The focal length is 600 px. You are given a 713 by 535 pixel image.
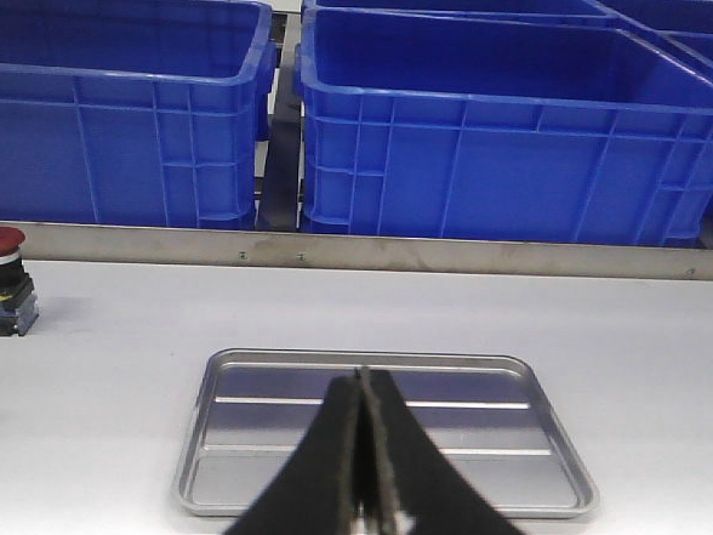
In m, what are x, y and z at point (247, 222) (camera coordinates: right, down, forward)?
(-0.107, -0.044, 0.589)

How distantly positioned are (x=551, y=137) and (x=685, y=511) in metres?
0.320

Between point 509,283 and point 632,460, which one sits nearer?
point 632,460

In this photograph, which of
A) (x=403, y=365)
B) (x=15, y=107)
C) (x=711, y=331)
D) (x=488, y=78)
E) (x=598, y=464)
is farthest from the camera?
(x=488, y=78)

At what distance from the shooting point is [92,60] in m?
0.768

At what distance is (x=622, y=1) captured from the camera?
3.402 ft

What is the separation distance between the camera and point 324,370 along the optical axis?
440mm

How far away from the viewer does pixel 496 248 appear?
0.598m

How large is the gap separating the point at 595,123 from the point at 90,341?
1.506ft

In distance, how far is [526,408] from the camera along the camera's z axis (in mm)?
418

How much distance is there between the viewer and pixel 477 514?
70 mm

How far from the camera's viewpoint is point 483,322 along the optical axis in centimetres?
52.1

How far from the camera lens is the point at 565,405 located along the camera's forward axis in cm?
42.9

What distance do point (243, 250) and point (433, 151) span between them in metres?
0.205

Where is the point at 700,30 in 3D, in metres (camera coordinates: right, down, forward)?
(0.607, -0.418, 1.062)

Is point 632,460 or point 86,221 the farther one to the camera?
point 86,221

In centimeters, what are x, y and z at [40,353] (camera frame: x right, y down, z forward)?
(-22.9, 6.2, 43.5)

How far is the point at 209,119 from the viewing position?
20.27 inches

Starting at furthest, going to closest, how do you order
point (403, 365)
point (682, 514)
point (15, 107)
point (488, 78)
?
point (488, 78) → point (15, 107) → point (403, 365) → point (682, 514)

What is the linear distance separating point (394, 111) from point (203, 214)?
8.10 inches

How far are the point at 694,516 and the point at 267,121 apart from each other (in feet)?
2.102

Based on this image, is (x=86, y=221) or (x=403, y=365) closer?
(x=403, y=365)

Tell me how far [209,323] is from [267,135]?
0.364 meters
